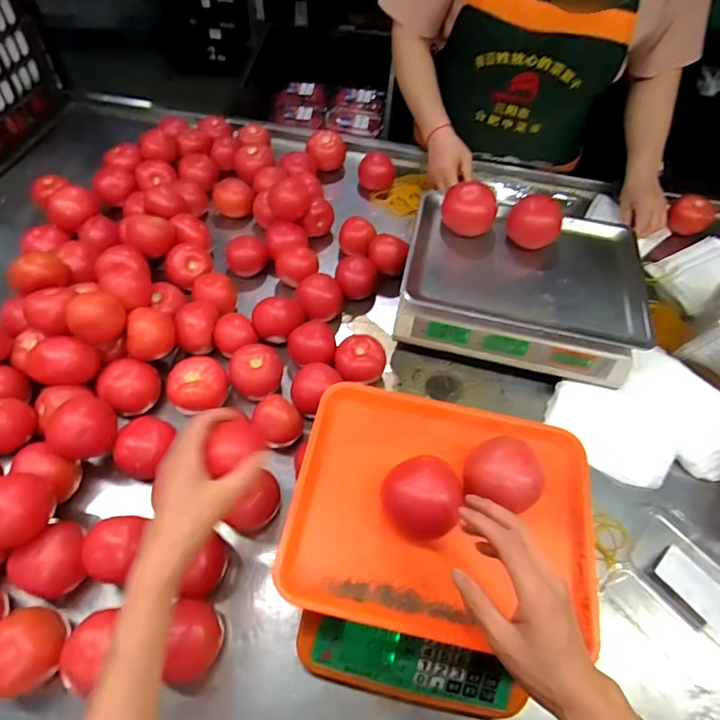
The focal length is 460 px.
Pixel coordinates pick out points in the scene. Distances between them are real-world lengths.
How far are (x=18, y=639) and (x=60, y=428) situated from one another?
20.8 centimetres

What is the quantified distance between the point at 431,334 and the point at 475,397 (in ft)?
0.373

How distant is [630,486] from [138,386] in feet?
2.196

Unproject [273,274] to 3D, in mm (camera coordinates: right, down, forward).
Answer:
(-148, -146, 786)

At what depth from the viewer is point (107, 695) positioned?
317 mm

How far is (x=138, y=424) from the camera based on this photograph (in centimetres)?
56.7

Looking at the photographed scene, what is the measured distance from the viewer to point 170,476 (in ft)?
1.281

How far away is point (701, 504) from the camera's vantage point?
60.0 centimetres

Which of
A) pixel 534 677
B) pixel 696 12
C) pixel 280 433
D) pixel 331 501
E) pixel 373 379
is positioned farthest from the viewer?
pixel 696 12

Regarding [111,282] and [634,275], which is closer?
[111,282]

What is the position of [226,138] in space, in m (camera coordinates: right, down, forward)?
(-0.263, -0.437, 0.912)

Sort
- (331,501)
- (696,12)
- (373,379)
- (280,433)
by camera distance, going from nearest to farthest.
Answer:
(331,501), (280,433), (373,379), (696,12)

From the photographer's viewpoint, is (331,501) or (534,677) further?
(331,501)

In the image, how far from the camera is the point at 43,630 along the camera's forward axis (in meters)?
0.457

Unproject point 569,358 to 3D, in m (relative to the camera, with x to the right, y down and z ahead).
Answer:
(0.300, -0.002, 0.660)

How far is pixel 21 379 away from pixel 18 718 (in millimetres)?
376

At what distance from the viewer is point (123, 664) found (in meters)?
0.325

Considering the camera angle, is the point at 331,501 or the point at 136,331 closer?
the point at 331,501

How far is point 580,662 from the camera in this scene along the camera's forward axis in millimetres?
308

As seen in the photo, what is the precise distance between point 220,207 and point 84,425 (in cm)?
49.2

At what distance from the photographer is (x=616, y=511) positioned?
23.37 inches

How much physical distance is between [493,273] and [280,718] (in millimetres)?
622

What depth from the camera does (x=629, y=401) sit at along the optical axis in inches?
26.65
